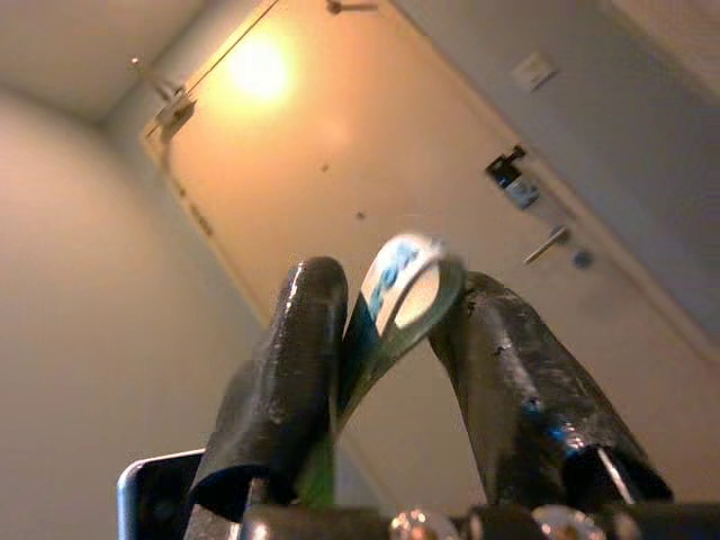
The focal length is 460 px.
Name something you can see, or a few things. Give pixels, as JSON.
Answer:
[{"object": "handle", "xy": [548, 244]}, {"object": "door", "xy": [372, 158]}]

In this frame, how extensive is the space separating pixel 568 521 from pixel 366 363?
0.124 feet

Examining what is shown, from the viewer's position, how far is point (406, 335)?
0.080m

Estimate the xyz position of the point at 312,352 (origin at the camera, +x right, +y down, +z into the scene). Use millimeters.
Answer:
(-7, 13, 67)

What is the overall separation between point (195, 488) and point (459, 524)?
0.121 ft

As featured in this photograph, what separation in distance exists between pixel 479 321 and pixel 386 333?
0.64 inches

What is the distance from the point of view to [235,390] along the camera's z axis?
0.220ft

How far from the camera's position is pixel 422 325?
0.080 meters

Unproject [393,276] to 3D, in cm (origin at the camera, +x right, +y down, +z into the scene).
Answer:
(0.6, 0.2, 8.4)

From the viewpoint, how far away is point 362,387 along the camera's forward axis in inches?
3.23

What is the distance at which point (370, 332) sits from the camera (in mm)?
82

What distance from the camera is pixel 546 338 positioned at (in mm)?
70

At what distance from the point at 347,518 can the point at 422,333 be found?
0.111 feet

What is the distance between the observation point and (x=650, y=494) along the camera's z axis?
6.5 cm

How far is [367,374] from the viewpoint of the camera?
82 millimetres
